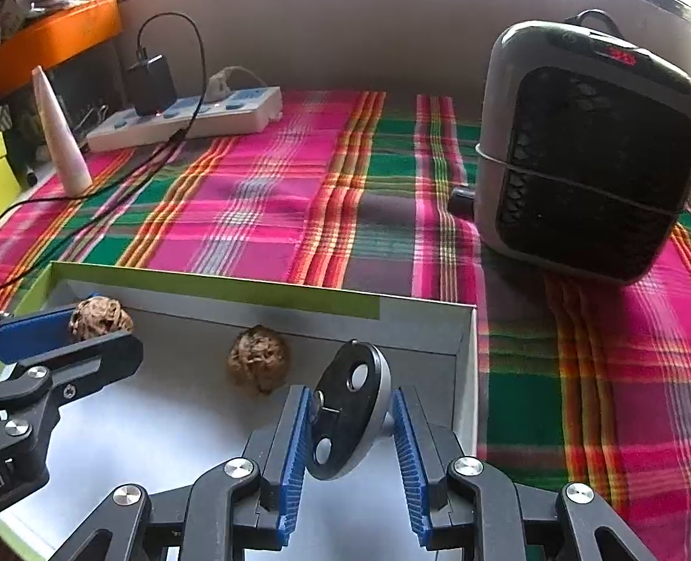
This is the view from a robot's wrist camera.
point (434, 327) distance from viewpoint ... 14.8 centimeters
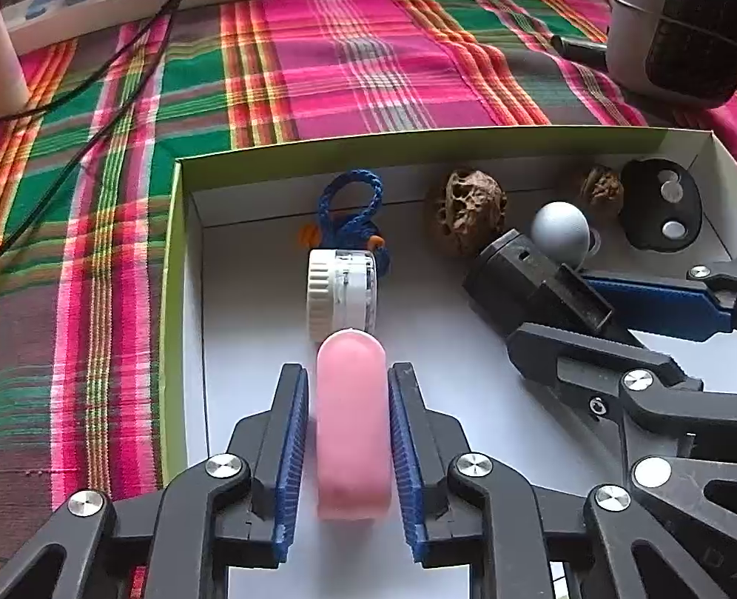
the white jar @ (341, 289) distance from viewpoint ... 12.2 centimeters
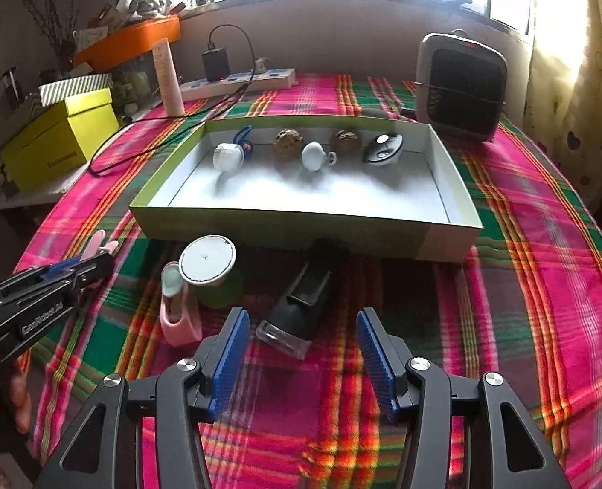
the pink holder @ (178, 307) distance from viewpoint ... 13.1 centimeters
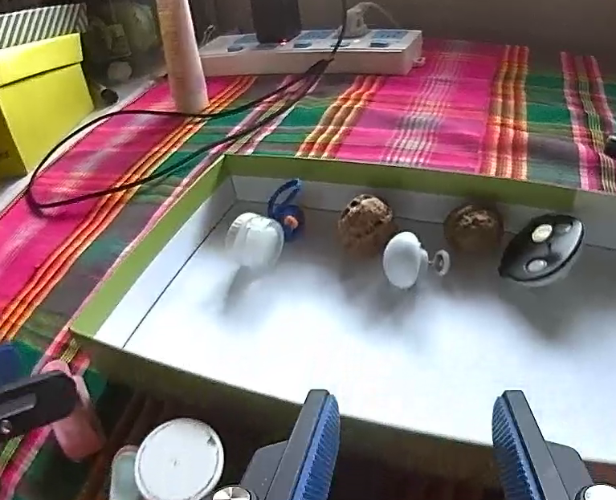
the white tray @ (415, 360) distance from viewpoint ... 20.0 centimeters
